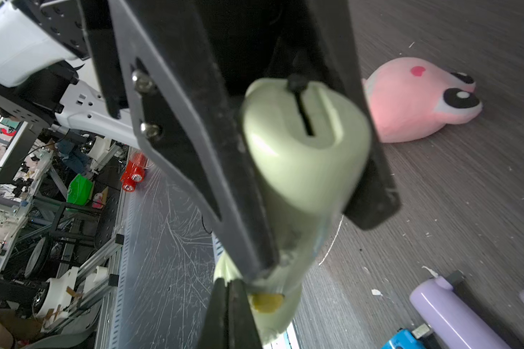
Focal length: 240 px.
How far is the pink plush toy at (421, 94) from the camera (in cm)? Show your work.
True size ~ 8.5 cm
Endpoints: (409, 57), (434, 132)
Apparent size = sqrt((434 - 409)**2 + (132 - 57)**2) = 79 px
Distance = focal length * true size / apparent size = 240 * 8.5 / 79 = 25.8 cm
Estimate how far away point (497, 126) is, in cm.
26.6
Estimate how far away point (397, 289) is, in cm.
26.8
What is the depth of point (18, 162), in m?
0.770
